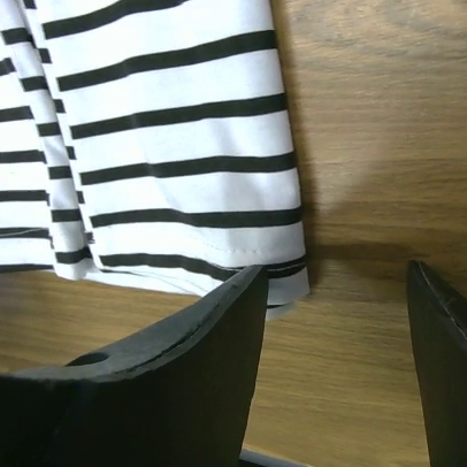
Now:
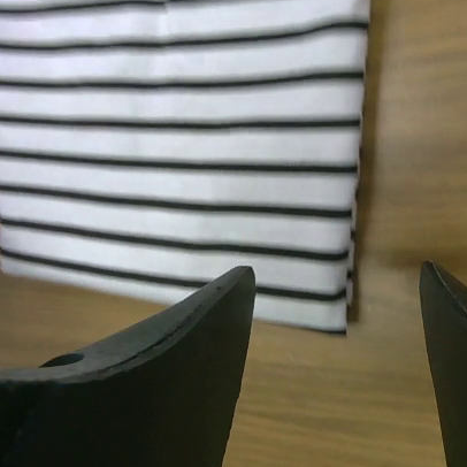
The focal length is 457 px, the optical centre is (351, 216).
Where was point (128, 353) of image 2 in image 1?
on the gripper
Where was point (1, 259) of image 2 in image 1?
out of view
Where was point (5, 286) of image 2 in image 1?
out of view
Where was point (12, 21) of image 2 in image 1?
out of view
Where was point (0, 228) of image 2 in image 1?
out of view
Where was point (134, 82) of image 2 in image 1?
out of view
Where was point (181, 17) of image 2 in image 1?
out of view
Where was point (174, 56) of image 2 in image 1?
out of view
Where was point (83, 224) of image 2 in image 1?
out of view
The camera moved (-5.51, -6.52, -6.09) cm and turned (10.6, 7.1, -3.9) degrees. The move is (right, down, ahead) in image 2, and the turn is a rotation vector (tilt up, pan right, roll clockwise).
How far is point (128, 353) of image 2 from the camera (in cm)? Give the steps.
Match in image 1: it moves with the camera, so can't triangulate
Depth ≈ 7.7 cm
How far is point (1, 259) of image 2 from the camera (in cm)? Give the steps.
Match in image 1: out of view, so can't triangulate
Depth ≈ 25.6 cm
